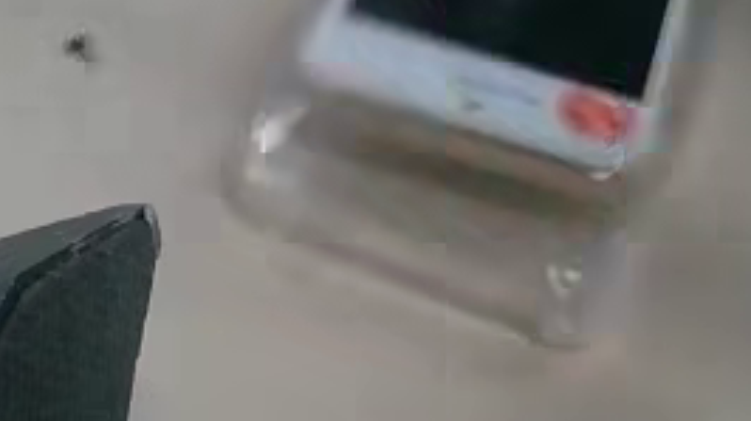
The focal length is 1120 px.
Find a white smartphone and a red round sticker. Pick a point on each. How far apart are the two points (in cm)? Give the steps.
White smartphone: at (554, 55), depth ≈ 18.2 cm
Red round sticker: at (594, 114), depth ≈ 17.4 cm
Difference in the image plane ≈ 1.2 cm
Depth difference = 18.2 − 17.4 = 0.8 cm
Total distance = √(difference in the image plane² + depth difference²) = √(1.2² + 0.8²) = 1.4 cm
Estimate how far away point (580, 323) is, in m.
0.157
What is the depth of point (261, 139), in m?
0.176
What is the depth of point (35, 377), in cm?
7.3
